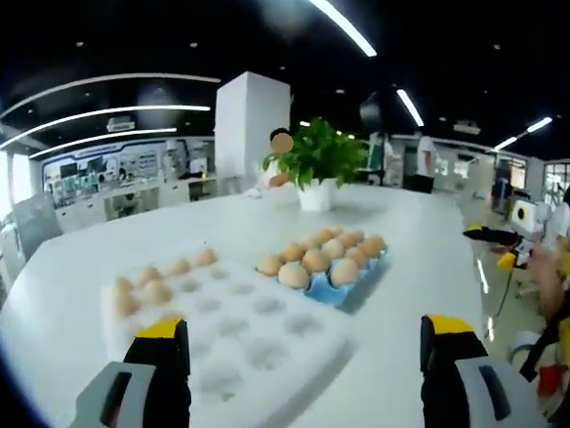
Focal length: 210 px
Which is the more distant of the blue egg tray @ (325, 284) and the white tray @ (224, 326)?

The blue egg tray

I'm trying to figure out how much farther back the surface at (257, 75) is than the surface at (319, 119). Any idea (cm)?

234.9 centimeters

Estimate the distance that separates the white tray @ (224, 326) and the blue egg tray @ (325, 284). [cm]

14.2 centimeters

What distance separates the surface at (253, 118) from the camera (cm)?

322.0 centimeters

How much distance lies between the surface at (257, 75) and the surface at (336, 317), point to point (cm)?

385.8 centimeters

What depth would a depth sensor at the camera report for the surface at (336, 317) (cm)?

19.9 centimeters

Is the surface at (218, 201) nearer the camera than the surface at (143, 166) is? Answer yes or no.

Yes

Work out how far the surface at (223, 114) is from the camera's viewpoint. [cm]

351.6 centimeters

